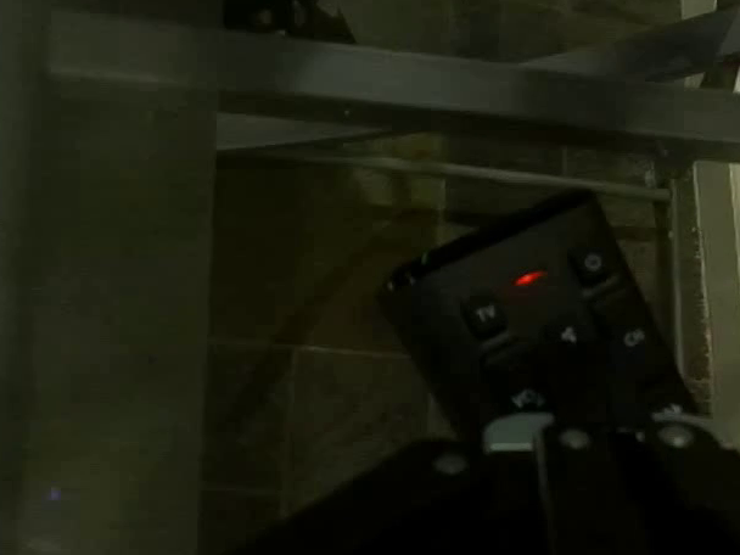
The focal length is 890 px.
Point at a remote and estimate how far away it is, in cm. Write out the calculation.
Pixel: (527, 301)
Edge pixels: (434, 394), (641, 291)
Size in pixels = √((641 − 434)² + (394 − 291)²) = 231 px
Actual size ≈ 4.8 cm
Distance from the camera = focal length × actual size ÷ size in pixels = 890 × 4.8 ÷ 231 = 18.5 cm
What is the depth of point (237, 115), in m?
0.219
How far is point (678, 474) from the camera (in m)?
0.119
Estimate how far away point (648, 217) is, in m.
1.078
